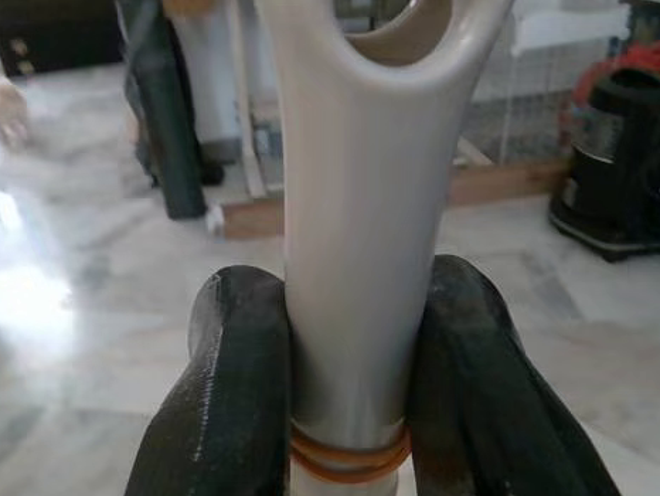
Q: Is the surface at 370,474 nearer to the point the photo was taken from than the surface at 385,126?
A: No.
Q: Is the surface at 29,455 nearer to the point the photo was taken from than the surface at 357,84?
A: No.
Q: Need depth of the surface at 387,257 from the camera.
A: 7.5 centimetres.
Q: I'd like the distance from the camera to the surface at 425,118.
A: 6.5 centimetres.
